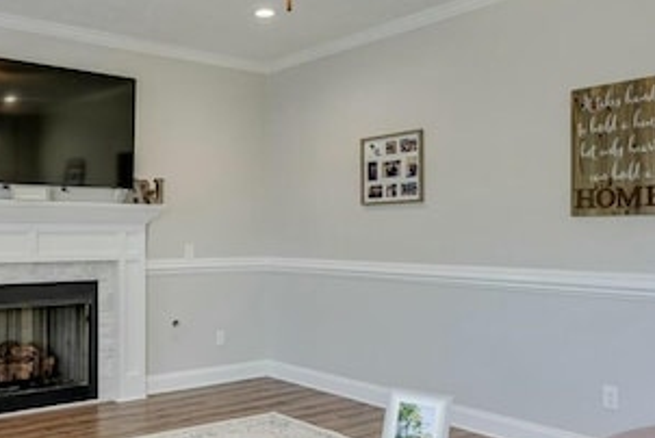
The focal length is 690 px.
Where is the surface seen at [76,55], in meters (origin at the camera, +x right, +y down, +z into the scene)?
(-1.77, -1.16, 4.70)

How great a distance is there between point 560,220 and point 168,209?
108 inches

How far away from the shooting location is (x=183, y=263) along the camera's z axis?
17.2 ft

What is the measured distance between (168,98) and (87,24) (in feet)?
2.81

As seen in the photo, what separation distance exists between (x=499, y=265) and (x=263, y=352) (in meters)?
2.30

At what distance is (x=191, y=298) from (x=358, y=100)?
1.95 metres

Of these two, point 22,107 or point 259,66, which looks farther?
point 259,66

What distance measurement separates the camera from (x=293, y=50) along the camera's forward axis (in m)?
5.42

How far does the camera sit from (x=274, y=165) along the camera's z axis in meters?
5.74

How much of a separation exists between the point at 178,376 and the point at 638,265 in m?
3.19

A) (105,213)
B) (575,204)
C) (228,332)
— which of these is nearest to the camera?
(575,204)

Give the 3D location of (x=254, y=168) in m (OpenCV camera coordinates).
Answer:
(-0.62, -0.43, 5.76)

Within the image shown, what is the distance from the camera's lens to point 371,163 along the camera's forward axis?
4959 millimetres

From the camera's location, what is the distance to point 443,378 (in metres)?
4.49

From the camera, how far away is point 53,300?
451cm

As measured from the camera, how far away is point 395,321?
478 centimetres

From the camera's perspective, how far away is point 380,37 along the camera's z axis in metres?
4.91

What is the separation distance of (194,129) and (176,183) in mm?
462

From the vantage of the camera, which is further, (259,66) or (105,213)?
(259,66)

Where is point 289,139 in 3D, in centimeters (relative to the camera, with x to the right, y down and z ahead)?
(-33, -64, 561)

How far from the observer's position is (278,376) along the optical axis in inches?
222

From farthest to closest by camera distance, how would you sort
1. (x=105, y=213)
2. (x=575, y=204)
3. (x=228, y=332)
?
1. (x=228, y=332)
2. (x=105, y=213)
3. (x=575, y=204)
